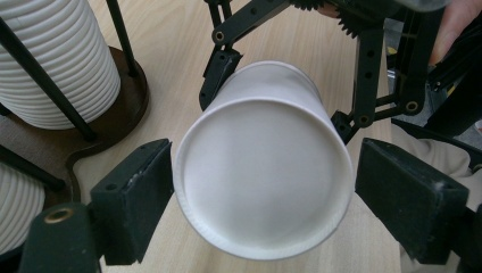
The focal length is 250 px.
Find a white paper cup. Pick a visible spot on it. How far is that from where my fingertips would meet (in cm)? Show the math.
Where the fingertips would meet: at (262, 153), depth ≈ 11.4 cm
White paper cup: at (265, 184), depth ≈ 7.2 cm
Ahead = object depth - fingertip depth = 7.2 - 11.4 = -4.2 cm
Right of the fingertips ≈ -0.3 cm
Down from the fingertips ≈ 0.7 cm
Straight-line distance = √(ahead² + right² + down²) = √((-4.2)² + (-0.3)² + 0.7²) = 4.3 cm
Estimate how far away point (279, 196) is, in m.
0.072
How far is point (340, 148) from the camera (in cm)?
6.5
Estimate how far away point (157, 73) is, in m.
0.225
